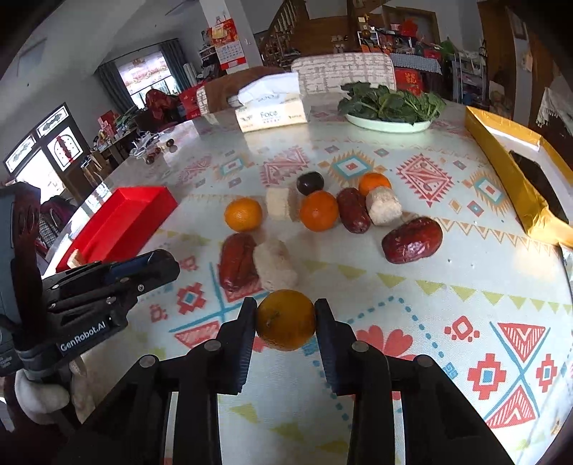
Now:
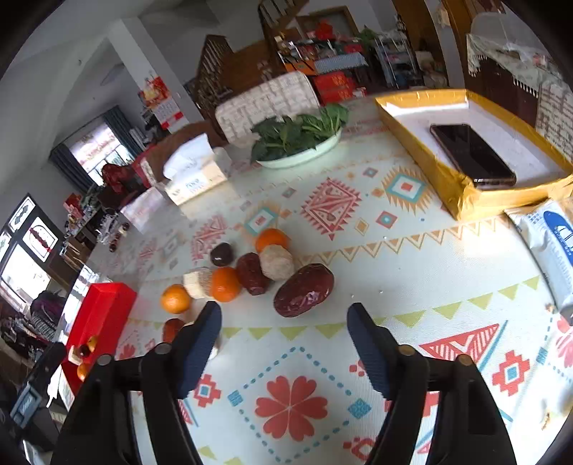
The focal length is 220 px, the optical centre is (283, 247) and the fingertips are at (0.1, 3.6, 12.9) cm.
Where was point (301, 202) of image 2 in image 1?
[396, 164]
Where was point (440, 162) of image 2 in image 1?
[526, 181]
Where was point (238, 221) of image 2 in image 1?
[324, 160]
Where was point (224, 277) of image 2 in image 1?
[326, 202]
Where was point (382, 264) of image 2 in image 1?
[473, 243]
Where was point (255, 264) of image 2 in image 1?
[361, 200]
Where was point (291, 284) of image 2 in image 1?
[408, 229]
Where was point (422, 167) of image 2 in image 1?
[502, 179]
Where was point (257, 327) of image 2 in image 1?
[350, 267]
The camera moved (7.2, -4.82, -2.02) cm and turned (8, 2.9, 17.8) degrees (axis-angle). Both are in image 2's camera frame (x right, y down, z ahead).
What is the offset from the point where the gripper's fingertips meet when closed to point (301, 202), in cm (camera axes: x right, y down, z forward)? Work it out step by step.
Same point in image 1: (396, 164)
Lens distortion: too large to triangulate
Depth ~ 27.2 cm
Right of the camera = (x - centre x) * depth / focal length = (301 - 283) * 27.2 / 220 = 2.2 cm
Down from the camera = (y - centre y) * depth / focal length = (202 - 247) * 27.2 / 220 = -5.6 cm
Offset = (right, down, depth) - fingertips = (2.2, -5.6, 27.2) - (0.1, 3.6, 12.9) = (2.1, -9.2, 14.3) cm
Would closing now pinch that exact spot? no
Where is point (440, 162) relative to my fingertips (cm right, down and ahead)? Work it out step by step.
Same point in image 1: (526, 181)
Lens distortion: too large to triangulate
Depth ~ 15.2 cm
Right of the camera ~ 14.4 cm
Down from the camera ~ -7.7 cm
Offset = (right, down, depth) - fingertips = (14.4, -7.7, 15.2) - (0.1, 3.6, 12.9) = (14.3, -11.3, 2.3) cm
Would closing now pinch that exact spot? no
